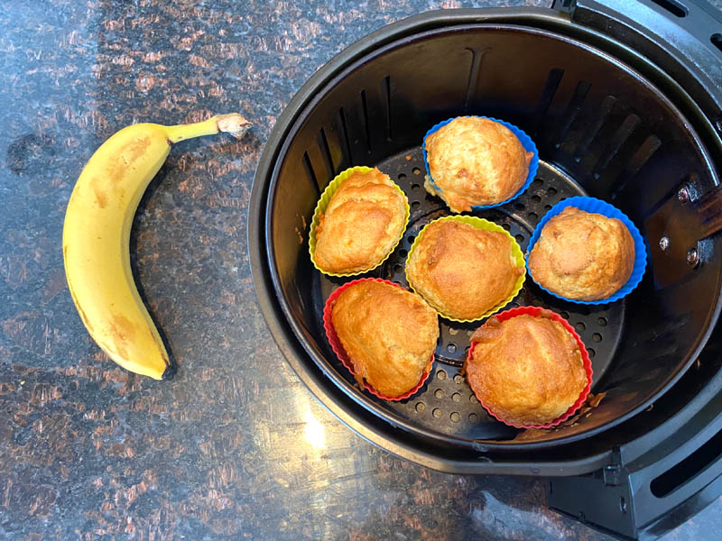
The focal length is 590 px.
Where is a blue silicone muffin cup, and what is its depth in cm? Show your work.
Position in the image: (609, 214)
Edges: (548, 212), (643, 274)
Span in pixels = sqrt((643 - 548)**2 + (274 - 212)**2) = 113 px
Physical span ~ 6.8 cm
Distance from the camera = focal length * physical span / span in pixels = 590 * 6.8 / 113 = 35.5 cm
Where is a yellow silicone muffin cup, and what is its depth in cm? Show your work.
Position in the image: (486, 228)
Edges: (411, 245), (525, 276)
Span in pixels = sqrt((525 - 411)**2 + (276 - 245)**2) = 118 px
Physical span ~ 7.2 cm
Distance from the camera = focal length * physical span / span in pixels = 590 * 7.2 / 118 = 36.0 cm
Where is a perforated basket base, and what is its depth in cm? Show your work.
Position in the image: (453, 340)
Edges: (456, 435), (540, 161)
Span in pixels = sqrt((540 - 456)**2 + (435 - 161)**2) = 287 px
Physical span ~ 17.2 cm
Distance from the camera = focal length * physical span / span in pixels = 590 * 17.2 / 287 = 35.4 cm
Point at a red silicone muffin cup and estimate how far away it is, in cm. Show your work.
Position in the image: (583, 357)
Edges: (531, 307), (559, 423)
Span in pixels = sqrt((559 - 531)**2 + (423 - 307)**2) = 119 px
Physical span ~ 7.0 cm
Distance from the camera = focal length * physical span / span in pixels = 590 * 7.0 / 119 = 34.7 cm
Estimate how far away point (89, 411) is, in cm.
35.1
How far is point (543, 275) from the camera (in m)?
0.336
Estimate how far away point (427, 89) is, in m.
0.336
